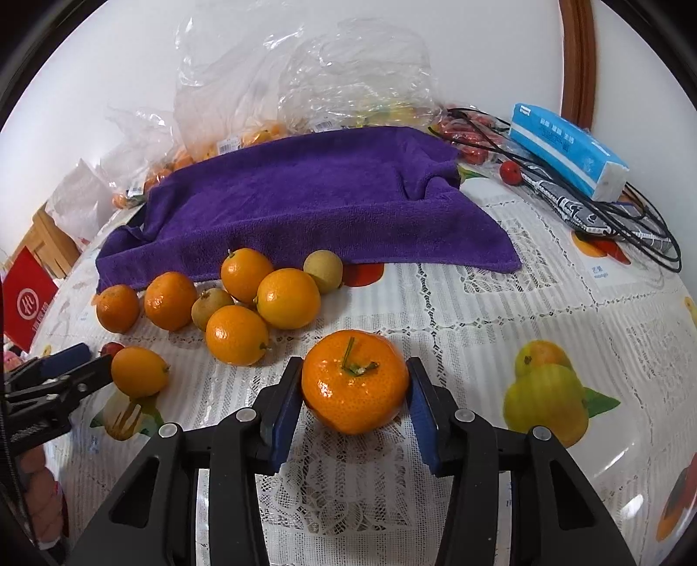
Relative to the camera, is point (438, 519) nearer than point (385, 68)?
yes
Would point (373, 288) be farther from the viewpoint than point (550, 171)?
no
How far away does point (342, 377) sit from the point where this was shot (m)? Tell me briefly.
About 0.090 meters.
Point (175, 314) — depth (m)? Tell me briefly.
The camera is 0.143 meters from point (175, 314).
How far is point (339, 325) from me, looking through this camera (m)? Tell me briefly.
Close to 0.146 meters.
